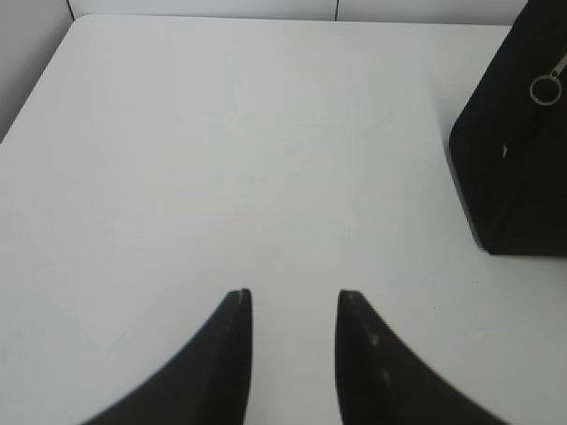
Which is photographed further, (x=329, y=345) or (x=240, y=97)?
(x=240, y=97)

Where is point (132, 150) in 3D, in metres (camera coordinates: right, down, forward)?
(-0.164, -0.068, 0.500)

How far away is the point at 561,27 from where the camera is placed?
1.098 ft

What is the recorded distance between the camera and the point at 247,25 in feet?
2.206

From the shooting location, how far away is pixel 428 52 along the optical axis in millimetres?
635

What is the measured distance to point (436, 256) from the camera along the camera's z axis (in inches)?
16.60

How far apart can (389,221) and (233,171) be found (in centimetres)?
16.8

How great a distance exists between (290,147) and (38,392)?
1.056 ft

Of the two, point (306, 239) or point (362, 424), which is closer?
point (362, 424)

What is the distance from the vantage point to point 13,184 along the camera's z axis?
46.6cm

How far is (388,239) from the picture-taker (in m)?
0.432

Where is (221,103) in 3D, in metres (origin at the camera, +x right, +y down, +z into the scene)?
(-0.076, -0.132, 0.556)

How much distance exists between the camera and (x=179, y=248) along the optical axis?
0.421 m

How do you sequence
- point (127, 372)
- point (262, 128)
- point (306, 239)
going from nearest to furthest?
point (127, 372), point (306, 239), point (262, 128)

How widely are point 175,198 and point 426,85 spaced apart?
1.148 ft

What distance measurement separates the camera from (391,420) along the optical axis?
6.7 cm

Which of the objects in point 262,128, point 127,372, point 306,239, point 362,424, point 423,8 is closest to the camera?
point 362,424

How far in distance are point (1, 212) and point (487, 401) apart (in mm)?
451

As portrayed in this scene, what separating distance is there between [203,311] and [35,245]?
0.560 ft

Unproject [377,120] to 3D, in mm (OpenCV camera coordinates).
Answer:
(111, -109, 541)

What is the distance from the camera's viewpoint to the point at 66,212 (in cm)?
44.5

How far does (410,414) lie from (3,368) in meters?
0.373

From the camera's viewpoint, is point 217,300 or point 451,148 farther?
point 451,148
